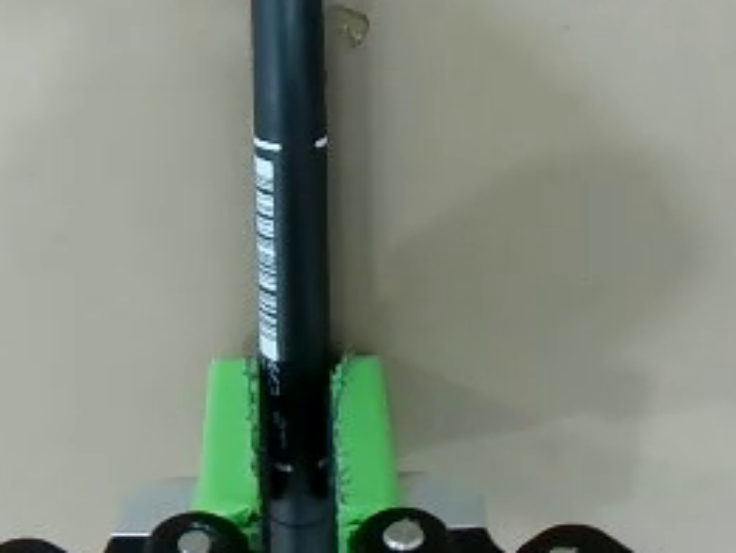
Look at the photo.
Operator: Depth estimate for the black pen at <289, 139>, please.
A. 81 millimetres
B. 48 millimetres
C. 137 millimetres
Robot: C. 137 millimetres
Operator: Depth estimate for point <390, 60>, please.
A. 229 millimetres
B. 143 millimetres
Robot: B. 143 millimetres
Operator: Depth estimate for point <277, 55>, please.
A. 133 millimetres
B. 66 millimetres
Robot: A. 133 millimetres
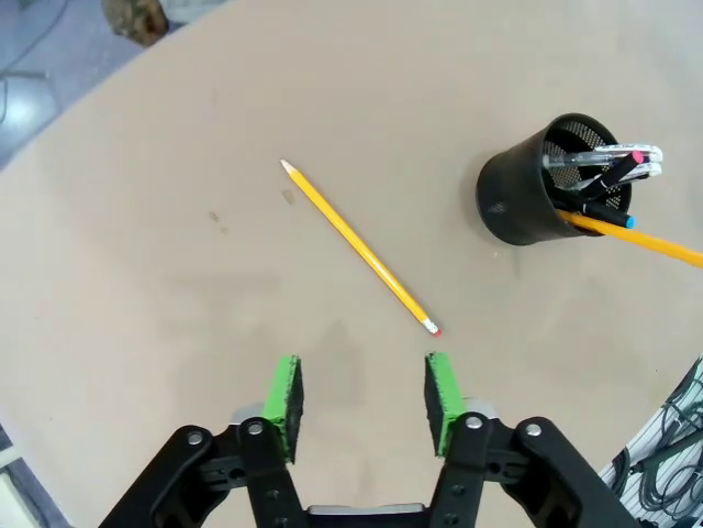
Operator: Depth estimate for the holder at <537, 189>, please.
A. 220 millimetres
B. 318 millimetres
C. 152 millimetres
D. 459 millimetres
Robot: A. 220 millimetres
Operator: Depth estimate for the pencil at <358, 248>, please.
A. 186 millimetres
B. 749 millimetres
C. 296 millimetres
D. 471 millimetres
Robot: C. 296 millimetres
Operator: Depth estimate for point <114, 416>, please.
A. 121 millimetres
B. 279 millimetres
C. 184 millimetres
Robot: B. 279 millimetres
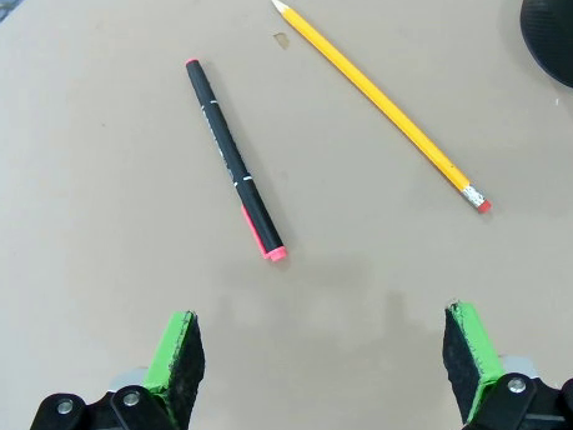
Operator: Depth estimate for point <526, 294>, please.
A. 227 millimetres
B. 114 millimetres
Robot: A. 227 millimetres
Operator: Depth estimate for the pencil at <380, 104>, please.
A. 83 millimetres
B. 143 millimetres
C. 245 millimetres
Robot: C. 245 millimetres
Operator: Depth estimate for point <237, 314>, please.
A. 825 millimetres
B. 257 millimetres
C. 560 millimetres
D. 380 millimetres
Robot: B. 257 millimetres
